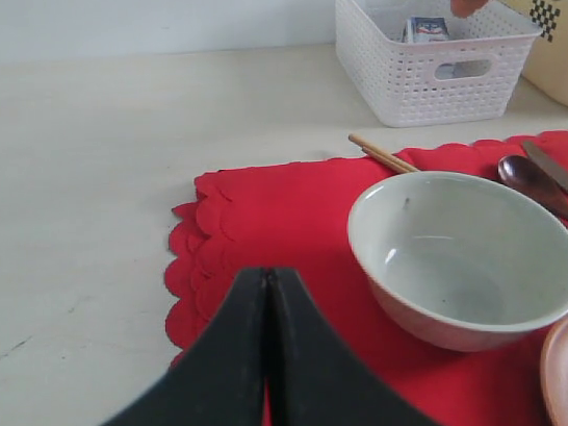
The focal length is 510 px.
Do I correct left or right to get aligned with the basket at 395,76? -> Right.
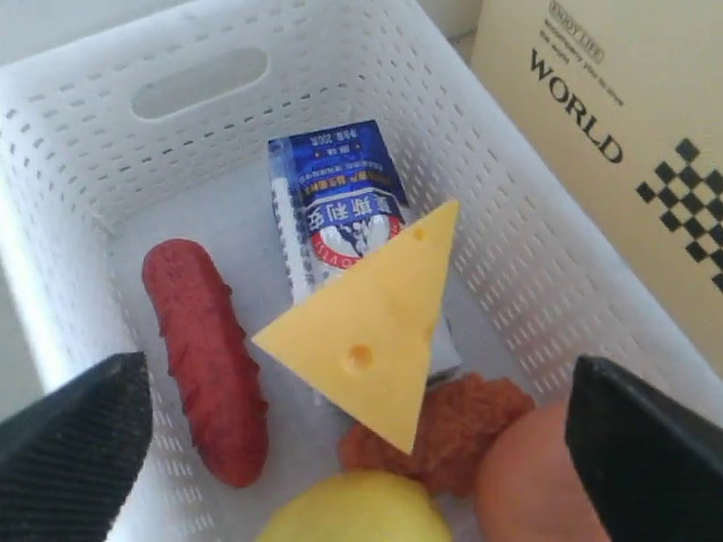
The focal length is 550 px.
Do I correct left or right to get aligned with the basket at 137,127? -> Left.
